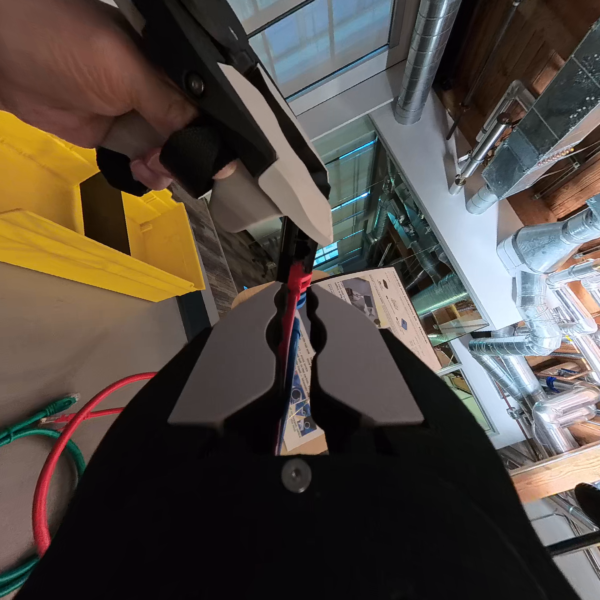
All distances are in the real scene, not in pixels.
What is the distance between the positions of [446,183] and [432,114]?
919 mm

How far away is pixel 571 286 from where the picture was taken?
8.141 ft

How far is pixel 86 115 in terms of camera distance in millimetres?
127

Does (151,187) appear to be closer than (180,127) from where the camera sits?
No

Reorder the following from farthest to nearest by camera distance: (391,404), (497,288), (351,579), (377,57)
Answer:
(377,57), (497,288), (391,404), (351,579)

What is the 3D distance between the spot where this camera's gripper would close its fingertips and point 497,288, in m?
3.146

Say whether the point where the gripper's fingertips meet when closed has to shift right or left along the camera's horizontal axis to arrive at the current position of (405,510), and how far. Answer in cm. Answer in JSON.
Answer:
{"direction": "right", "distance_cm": 2.1}

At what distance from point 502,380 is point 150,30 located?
4.103m

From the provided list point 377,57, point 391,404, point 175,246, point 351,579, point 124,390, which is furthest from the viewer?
point 377,57

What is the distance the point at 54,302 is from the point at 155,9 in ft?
1.188

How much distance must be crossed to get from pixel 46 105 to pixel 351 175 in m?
5.456

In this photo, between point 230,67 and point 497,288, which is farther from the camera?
point 497,288

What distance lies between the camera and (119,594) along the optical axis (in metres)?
0.037

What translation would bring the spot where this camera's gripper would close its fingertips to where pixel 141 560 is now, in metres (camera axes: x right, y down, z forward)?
(-0.024, 0.048, -0.105)

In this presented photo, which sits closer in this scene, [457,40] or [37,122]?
[37,122]

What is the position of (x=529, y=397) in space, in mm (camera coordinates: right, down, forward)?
(2639, 1125, 2891)

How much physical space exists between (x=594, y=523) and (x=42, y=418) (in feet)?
7.953

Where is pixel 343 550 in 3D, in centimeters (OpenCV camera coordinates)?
(0.7, 4.1, 4.1)

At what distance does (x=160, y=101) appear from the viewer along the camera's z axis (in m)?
0.106

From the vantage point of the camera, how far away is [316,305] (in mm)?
109

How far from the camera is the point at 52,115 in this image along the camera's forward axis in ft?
0.404

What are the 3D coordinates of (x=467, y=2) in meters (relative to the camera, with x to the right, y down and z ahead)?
(1.581, -2.813, 2.379)

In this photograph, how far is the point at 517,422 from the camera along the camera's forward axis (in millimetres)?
3431

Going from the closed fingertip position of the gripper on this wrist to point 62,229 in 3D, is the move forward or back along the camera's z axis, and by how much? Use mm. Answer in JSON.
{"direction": "forward", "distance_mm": 109}

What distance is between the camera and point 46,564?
1.67 inches

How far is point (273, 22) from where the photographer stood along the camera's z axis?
7.531ft

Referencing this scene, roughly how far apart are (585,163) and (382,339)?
335.2 centimetres
